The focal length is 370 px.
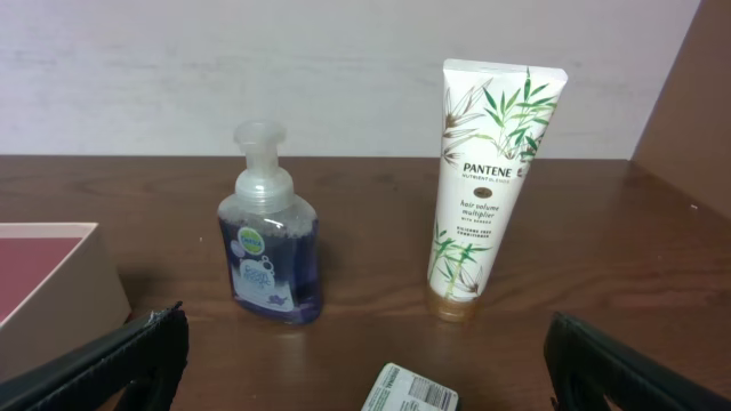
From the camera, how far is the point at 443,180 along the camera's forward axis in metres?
0.274

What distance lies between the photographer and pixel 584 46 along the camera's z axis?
0.548m

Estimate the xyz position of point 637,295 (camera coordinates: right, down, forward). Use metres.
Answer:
(0.270, 0.090, 0.359)

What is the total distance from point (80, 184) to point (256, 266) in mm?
376

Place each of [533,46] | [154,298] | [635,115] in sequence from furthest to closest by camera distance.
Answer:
[635,115] → [533,46] → [154,298]

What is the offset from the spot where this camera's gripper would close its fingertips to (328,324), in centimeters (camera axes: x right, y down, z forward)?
(-2.8, 6.7, 21.7)

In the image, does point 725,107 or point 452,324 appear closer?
point 452,324

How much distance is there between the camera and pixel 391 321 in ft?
1.045

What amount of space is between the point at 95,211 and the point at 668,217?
733mm

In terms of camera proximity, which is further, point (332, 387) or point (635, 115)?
point (635, 115)

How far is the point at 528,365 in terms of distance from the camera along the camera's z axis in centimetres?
28.5

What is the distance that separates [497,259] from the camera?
39.7cm

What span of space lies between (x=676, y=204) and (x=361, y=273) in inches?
18.93

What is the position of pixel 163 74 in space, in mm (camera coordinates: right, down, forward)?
(-283, -184, 526)

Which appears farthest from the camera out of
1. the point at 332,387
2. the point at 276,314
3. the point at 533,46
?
the point at 533,46

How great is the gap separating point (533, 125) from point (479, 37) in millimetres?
357

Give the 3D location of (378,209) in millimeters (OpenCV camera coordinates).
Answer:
(21, 7, 475)

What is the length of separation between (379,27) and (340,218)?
0.275 meters

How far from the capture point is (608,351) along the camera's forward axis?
0.236 ft

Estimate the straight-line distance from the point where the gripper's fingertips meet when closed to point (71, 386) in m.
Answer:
0.059

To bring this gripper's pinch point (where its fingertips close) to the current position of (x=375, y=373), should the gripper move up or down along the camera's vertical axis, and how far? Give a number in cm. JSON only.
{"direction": "down", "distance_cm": 9.2}

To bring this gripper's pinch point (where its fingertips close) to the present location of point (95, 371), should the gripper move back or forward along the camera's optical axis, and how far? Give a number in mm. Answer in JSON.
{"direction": "back", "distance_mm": 28}

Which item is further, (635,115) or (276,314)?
(635,115)

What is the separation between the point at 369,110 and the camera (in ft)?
1.886

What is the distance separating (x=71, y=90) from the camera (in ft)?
1.735

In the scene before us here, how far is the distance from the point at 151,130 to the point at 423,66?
42.5cm

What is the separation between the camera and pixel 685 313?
34.1cm
